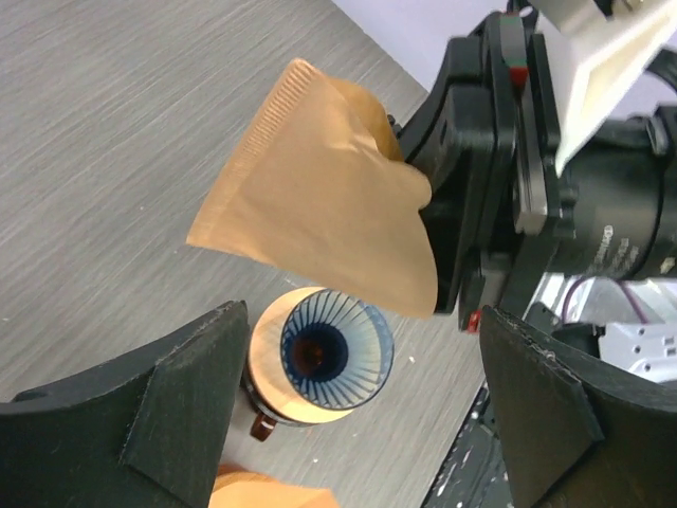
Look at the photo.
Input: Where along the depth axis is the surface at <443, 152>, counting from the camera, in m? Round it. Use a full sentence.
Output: The surface at <443, 152> sits 0.13 metres from the camera.
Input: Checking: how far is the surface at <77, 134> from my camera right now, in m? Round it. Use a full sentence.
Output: By my estimate, the surface at <77, 134> is 0.49 metres from the camera.
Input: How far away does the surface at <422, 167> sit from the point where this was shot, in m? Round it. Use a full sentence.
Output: The distance from the camera to the surface at <422, 167> comes out to 0.15 metres.
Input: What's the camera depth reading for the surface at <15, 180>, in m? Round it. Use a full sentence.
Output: The camera sees the surface at <15, 180> at a depth of 0.46 metres.
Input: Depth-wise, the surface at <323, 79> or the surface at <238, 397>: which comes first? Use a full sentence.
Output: Of the surface at <323, 79> and the surface at <238, 397>, the one in front from the camera's view is the surface at <323, 79>.
